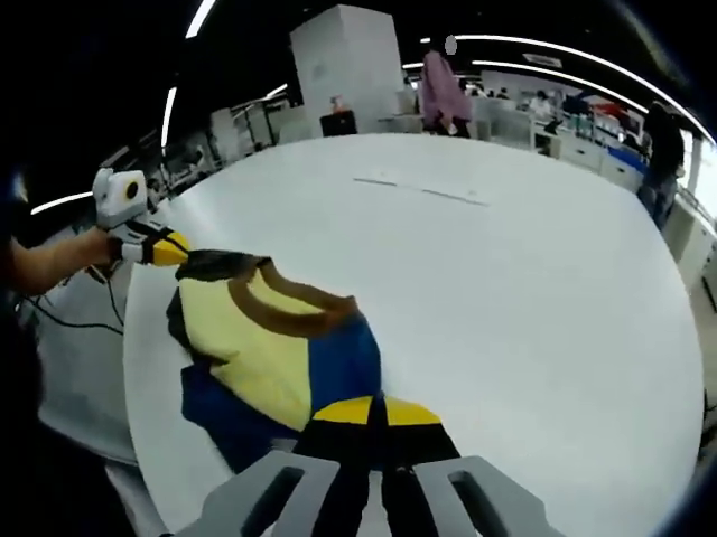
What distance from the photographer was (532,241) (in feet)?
0.788

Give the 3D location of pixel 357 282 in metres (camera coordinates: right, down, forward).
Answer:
(-0.013, -0.006, 0.240)

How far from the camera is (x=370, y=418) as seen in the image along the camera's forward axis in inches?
3.54

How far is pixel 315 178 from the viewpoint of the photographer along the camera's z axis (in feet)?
1.716

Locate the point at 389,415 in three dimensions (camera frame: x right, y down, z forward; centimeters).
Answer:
(0.8, 5.4, 9.0)

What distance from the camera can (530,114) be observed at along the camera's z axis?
1201mm

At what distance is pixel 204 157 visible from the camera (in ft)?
11.926

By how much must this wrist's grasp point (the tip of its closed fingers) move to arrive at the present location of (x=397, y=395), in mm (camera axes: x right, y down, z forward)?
(7, 19, 26)

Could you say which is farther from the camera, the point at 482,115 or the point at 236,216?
the point at 482,115

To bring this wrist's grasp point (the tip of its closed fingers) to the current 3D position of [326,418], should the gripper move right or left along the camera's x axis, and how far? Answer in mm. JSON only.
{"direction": "left", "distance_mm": 29}

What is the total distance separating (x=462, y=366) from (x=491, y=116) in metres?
2.251

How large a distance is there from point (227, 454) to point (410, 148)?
73.9cm

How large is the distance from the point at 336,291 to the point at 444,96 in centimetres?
175.3

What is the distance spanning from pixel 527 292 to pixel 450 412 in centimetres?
13.5

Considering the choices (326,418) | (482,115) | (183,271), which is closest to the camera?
(326,418)

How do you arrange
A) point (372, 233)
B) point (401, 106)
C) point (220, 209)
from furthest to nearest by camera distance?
1. point (401, 106)
2. point (220, 209)
3. point (372, 233)

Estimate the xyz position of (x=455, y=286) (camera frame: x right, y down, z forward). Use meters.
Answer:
(0.080, -0.001, 0.215)

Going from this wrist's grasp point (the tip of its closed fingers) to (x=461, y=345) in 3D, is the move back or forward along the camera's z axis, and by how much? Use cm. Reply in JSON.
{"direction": "forward", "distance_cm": 4.5}

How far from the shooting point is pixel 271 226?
37.6 cm

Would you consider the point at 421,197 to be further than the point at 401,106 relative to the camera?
No

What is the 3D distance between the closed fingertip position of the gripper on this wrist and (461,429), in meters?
0.061

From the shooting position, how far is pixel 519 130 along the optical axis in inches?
54.01

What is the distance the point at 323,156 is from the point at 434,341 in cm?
75.3

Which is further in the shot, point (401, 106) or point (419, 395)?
point (401, 106)

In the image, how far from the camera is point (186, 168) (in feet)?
11.276

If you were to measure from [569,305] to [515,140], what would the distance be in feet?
6.838

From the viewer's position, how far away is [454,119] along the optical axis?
132.8 cm
